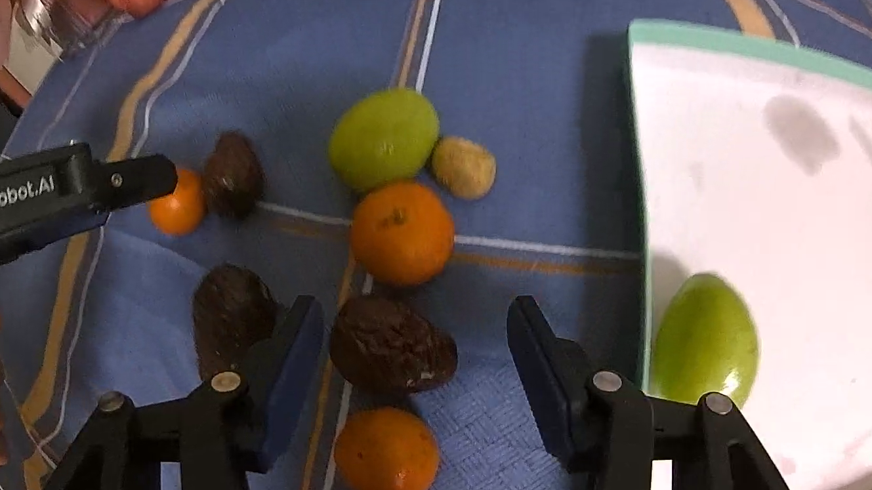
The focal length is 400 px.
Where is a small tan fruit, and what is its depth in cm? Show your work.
Location: (462, 166)
Endpoints: (433, 153), (493, 183)
Span in the image = sqrt((493 - 433)^2 + (183 - 153)^2) = 67 px
Real span: about 2.7 cm
Distance = focal length * real span / span in the image = 400 * 2.7 / 67 = 16.1 cm
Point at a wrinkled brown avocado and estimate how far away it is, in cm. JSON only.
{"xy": [382, 346], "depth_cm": 12.5}
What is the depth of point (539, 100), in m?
0.179
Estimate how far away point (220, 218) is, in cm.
19.2
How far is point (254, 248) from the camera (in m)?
0.179
